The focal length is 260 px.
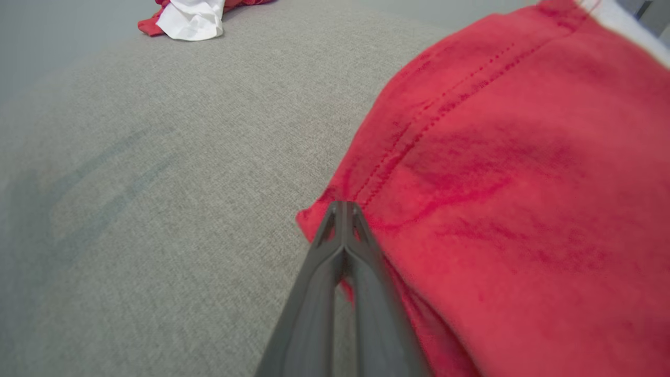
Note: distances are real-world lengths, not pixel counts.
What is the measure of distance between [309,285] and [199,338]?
0.075 meters

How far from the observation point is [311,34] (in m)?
0.274

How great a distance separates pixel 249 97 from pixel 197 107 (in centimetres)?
4.2

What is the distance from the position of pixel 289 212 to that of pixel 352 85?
122 mm

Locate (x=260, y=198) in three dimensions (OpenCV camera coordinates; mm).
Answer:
(-41, 6, 144)

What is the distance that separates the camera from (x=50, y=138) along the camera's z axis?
0.212 m

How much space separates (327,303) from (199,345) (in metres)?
0.078

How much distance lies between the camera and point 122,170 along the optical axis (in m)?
0.174

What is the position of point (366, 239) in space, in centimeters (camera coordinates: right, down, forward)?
(1.0, 1.6, 8.1)

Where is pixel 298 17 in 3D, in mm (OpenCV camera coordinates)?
(-44, -210, 314)

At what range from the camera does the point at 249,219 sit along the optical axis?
137mm

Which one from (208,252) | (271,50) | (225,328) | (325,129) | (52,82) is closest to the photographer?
(225,328)

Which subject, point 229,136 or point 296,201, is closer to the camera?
point 296,201

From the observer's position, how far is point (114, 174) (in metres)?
0.173

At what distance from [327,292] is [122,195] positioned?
0.539 ft

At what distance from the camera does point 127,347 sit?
10.9cm

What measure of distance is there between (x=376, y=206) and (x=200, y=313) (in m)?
0.091

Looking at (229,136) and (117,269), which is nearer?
(117,269)

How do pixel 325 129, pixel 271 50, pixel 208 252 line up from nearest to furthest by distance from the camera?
pixel 208 252 < pixel 325 129 < pixel 271 50

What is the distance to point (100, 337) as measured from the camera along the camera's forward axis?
0.373ft

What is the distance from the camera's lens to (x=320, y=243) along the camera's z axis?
0.083m

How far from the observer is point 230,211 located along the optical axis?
0.465 ft

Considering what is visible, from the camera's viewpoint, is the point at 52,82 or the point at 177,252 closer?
the point at 177,252
